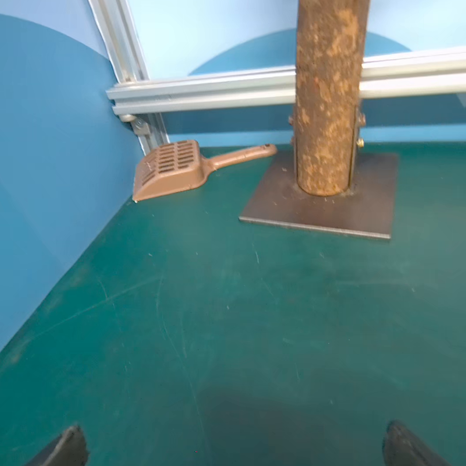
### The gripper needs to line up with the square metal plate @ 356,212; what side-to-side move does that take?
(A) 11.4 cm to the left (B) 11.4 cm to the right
B

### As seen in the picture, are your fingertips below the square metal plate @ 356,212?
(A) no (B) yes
B

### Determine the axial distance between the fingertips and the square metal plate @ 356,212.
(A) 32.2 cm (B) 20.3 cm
B

